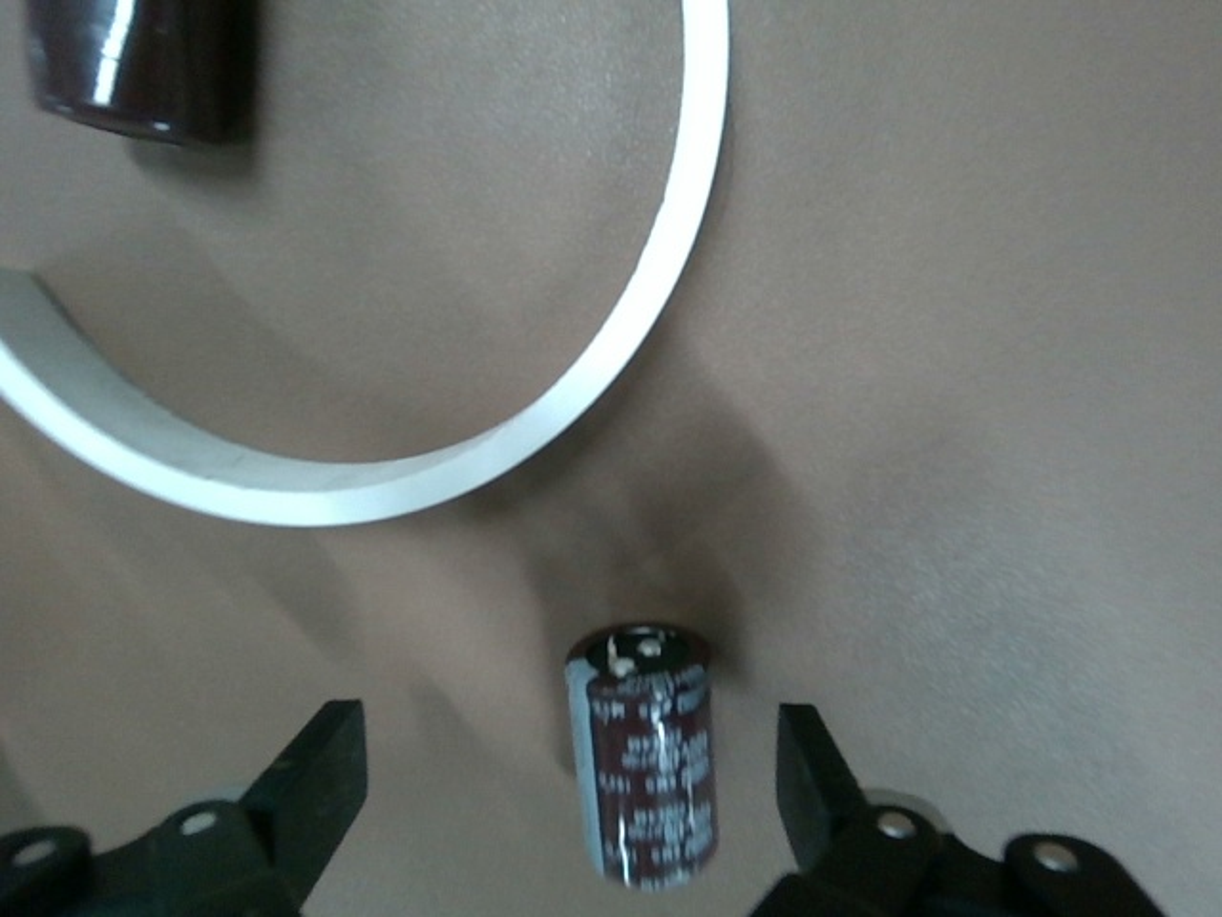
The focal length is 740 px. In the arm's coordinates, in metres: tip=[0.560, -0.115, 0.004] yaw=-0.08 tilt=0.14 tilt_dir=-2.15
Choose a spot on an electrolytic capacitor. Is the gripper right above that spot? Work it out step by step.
Electrolytic capacitor: pixel (644, 755)
Where the gripper would land: (570, 746)
Gap right in the picture: about 0.016 m
Gap up in the picture: about 0.007 m
Picture right, in the arm's axes = (cos(yaw), sin(yaw)) = (cos(-0.08), sin(-0.08)) = (0.997, -0.080)
Picture up, in the arm's axes = (-sin(yaw), cos(yaw)) = (0.080, 0.997)
Move = gap right * picture right + gap up * picture up = 0.016 * (0.997, -0.080) + 0.007 * (0.080, 0.997) = (0.017, 0.006) m
Target = tip + move = (0.560, -0.115) + (0.017, 0.006) = (0.577, -0.109) m
Length of the move = sqrt(0.017^2 + 0.006^2) = 0.018 m
Lined up (within 0.02 m)? 0.018 < 0.02, so yes
